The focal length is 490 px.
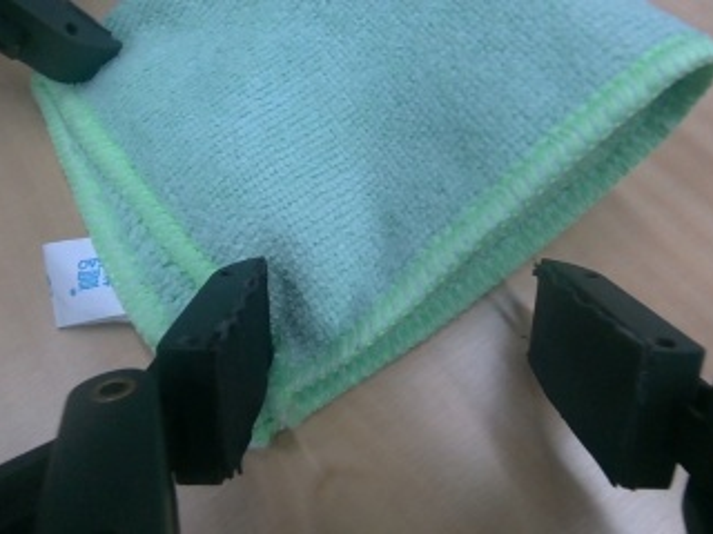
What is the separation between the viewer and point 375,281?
0.090m

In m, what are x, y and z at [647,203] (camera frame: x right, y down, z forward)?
(0.073, -0.016, 0.120)

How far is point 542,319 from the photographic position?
8.7 centimetres

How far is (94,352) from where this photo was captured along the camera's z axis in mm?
113

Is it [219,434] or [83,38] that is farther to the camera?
[83,38]

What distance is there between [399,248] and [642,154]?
0.174 ft

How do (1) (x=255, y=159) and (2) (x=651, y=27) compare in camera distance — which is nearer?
(2) (x=651, y=27)

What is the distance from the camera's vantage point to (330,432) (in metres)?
0.103

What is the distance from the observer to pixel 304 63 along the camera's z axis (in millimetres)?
106

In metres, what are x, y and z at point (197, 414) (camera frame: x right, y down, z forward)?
(-0.021, 0.020, 0.065)

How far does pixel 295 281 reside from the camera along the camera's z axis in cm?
9.2

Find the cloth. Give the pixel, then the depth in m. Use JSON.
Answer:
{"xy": [368, 143], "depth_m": 0.097}

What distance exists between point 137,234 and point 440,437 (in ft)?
0.261

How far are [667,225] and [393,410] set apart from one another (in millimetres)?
81

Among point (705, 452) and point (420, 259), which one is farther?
point (420, 259)

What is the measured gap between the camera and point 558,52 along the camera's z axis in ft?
0.275

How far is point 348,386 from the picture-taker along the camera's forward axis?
0.101m

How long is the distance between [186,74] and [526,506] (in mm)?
128

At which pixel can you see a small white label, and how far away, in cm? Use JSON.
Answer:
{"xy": [79, 285], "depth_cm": 11.4}
